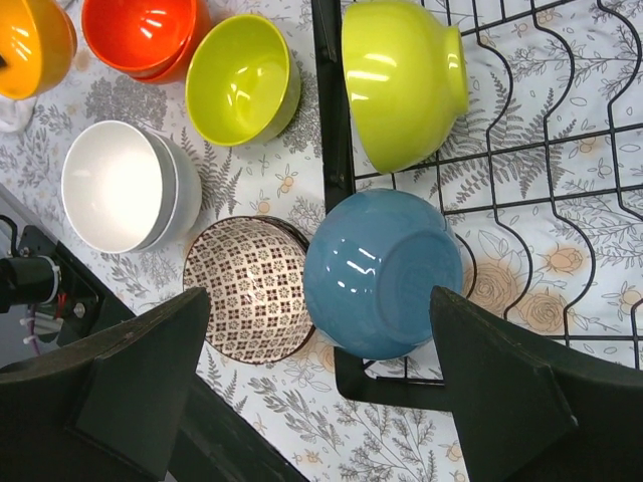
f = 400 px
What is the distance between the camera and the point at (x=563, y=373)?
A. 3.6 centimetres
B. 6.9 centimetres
B
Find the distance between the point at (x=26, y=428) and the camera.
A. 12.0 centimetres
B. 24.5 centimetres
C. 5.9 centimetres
C
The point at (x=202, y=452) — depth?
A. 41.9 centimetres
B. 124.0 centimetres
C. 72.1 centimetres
A
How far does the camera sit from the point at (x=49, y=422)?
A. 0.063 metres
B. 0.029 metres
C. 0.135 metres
A
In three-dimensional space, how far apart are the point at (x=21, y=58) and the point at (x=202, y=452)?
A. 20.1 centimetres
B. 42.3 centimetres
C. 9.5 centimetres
B
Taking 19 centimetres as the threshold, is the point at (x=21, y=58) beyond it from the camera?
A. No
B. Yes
B
